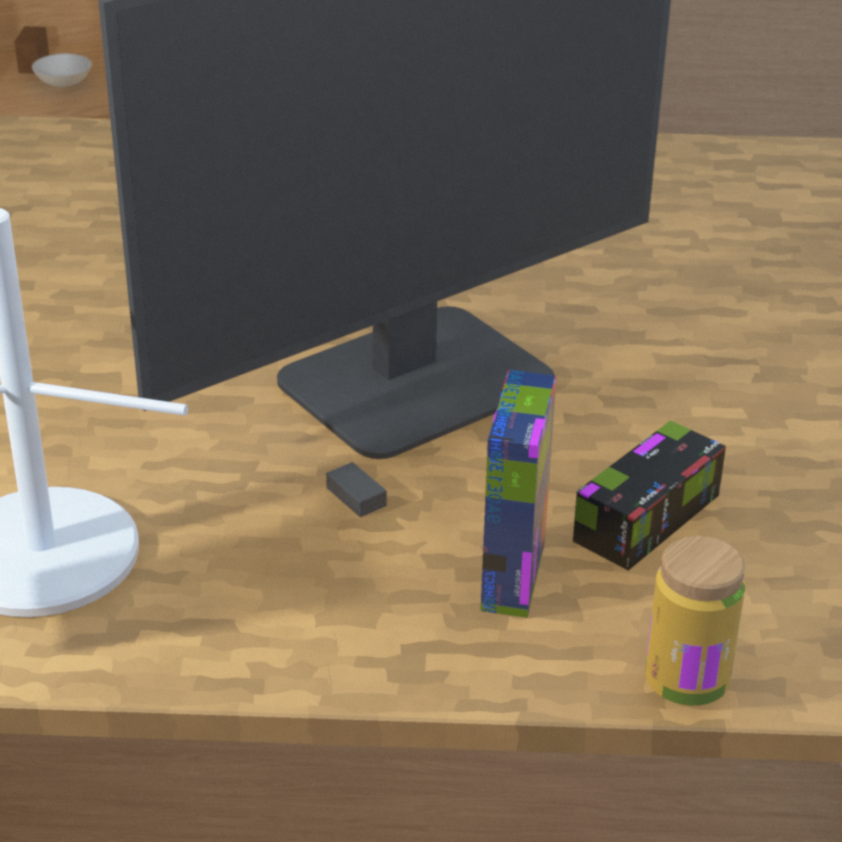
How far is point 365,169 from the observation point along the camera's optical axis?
4.573ft

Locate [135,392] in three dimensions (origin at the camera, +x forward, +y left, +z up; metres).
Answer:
(1.542, 0.262, 0.026)

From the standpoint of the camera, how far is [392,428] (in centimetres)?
148.3

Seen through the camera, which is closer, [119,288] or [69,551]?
[69,551]

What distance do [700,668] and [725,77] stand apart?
2.939m

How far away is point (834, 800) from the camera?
2.085 metres

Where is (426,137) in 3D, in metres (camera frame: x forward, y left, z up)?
(1.419, -0.005, 0.239)

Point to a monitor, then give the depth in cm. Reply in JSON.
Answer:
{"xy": [366, 188], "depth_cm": 140.5}

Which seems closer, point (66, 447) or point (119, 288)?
point (66, 447)

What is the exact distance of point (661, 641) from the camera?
1193 mm

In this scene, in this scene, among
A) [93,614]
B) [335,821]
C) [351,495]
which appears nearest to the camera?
[93,614]

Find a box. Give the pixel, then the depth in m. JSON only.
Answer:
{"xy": [517, 492], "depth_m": 1.228}

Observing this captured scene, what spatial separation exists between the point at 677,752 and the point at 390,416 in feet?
1.414

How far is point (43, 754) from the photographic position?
2.131 meters

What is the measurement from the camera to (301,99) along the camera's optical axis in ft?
4.328

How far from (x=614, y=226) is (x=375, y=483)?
39.5 cm

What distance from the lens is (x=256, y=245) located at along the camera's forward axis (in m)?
1.361

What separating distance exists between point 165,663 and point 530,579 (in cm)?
28.1

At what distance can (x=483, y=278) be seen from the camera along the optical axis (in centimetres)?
154.5
